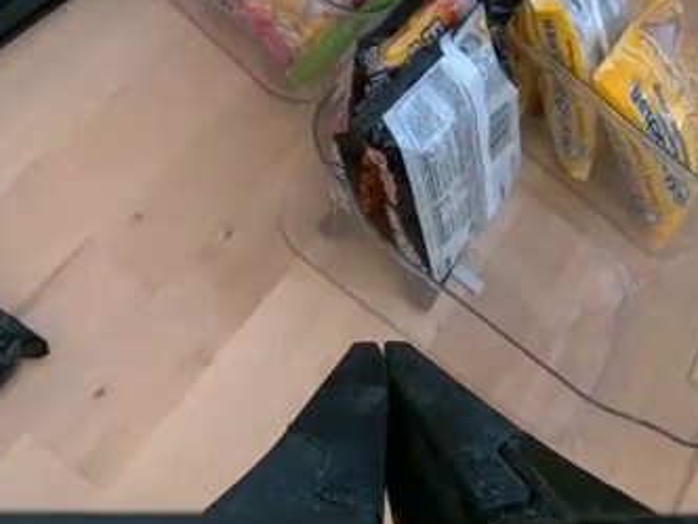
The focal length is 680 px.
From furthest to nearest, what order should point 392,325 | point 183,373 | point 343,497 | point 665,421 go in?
point 665,421
point 392,325
point 183,373
point 343,497

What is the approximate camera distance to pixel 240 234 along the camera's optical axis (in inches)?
15.36

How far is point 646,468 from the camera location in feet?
1.421

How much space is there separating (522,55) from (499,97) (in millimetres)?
87

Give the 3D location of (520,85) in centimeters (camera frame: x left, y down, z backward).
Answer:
(-11.6, -12.0, -46.5)

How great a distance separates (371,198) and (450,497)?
0.301m

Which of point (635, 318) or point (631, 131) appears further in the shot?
point (635, 318)

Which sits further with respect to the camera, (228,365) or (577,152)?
(577,152)

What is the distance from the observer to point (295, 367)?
0.375 m

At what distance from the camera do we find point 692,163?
0.483 meters

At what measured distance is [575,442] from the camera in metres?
0.421

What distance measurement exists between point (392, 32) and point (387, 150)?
0.053 m

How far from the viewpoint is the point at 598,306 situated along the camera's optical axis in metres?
0.462

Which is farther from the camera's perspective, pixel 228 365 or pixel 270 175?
pixel 270 175

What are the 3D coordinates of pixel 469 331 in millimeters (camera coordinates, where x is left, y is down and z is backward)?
(-74, 43, -422)

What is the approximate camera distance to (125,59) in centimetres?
40.1

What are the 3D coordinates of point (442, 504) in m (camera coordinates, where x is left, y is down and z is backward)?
(-0.010, 0.025, -0.071)

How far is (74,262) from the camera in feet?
1.157

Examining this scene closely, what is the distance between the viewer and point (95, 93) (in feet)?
1.271

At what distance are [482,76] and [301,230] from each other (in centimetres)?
13.5

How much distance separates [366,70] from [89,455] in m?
0.225

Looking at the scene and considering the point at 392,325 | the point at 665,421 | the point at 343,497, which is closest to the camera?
the point at 343,497

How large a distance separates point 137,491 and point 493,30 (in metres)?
0.293
